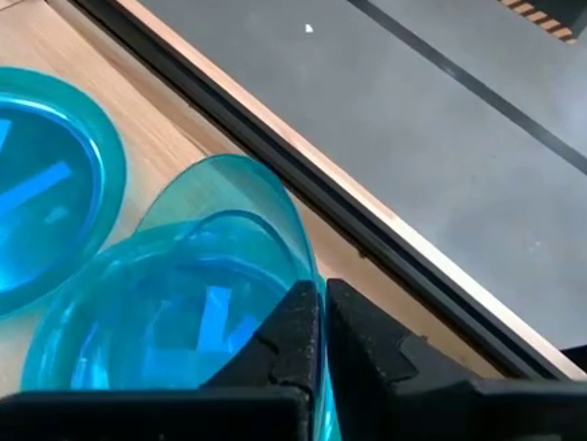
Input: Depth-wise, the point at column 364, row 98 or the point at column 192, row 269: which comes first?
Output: The point at column 192, row 269.
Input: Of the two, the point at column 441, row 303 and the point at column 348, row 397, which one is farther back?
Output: The point at column 441, row 303.
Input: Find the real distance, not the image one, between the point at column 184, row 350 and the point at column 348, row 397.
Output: Roughly 15.7 cm.
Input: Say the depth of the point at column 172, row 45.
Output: Roughly 33.8 cm.
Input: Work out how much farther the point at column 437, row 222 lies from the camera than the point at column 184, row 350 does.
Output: Roughly 118.2 cm.
